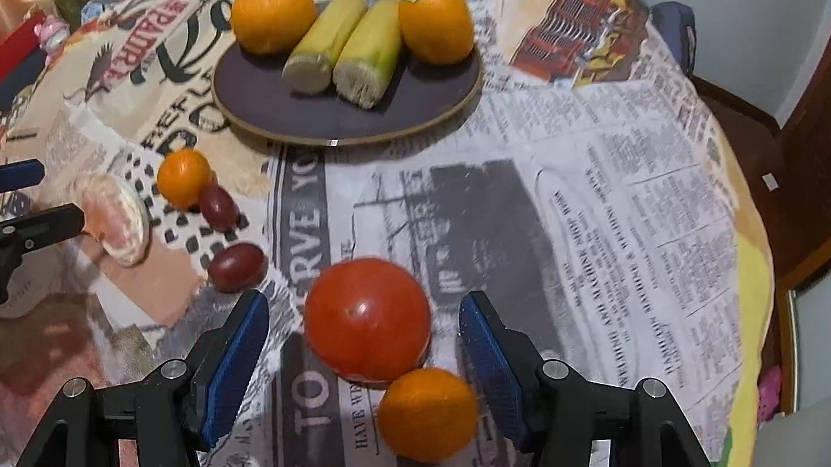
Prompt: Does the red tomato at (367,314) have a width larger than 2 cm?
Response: Yes

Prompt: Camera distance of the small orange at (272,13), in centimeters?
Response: 22.5 cm

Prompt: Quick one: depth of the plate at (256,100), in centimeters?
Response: 23.4 cm

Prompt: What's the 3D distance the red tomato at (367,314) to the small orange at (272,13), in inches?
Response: 8.4 in

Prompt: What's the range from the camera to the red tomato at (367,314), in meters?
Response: 0.123 m

